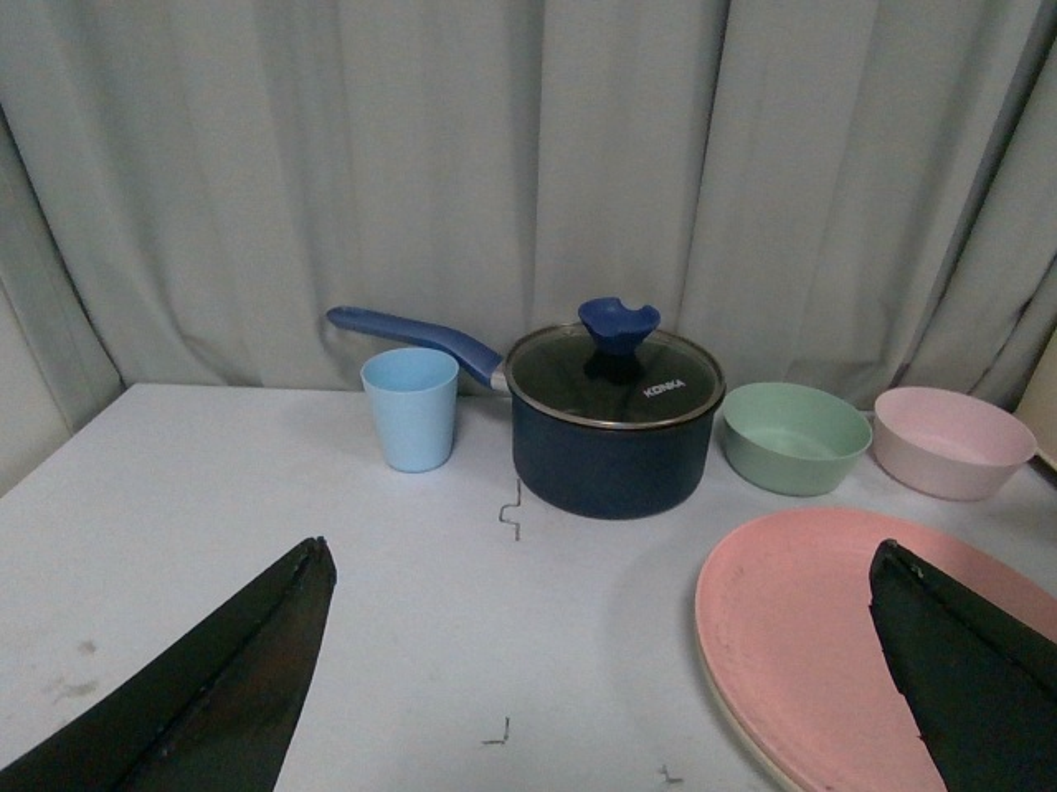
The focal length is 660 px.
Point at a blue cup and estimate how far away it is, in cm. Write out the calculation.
Pixel: (420, 408)
Edge pixels: (402, 471), (411, 349)
Size in the image = sqrt((411 - 402)^2 + (471 - 349)^2) = 122 px
True size ≈ 10.2 cm
Depth = focal length * true size / size in the image = 660 * 10.2 / 122 = 55.2 cm
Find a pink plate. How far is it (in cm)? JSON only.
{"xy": [798, 672], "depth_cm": 37.5}
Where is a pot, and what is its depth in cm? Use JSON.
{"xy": [578, 446], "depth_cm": 46.6}
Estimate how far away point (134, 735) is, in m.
0.063
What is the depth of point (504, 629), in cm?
41.0
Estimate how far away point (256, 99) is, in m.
0.478
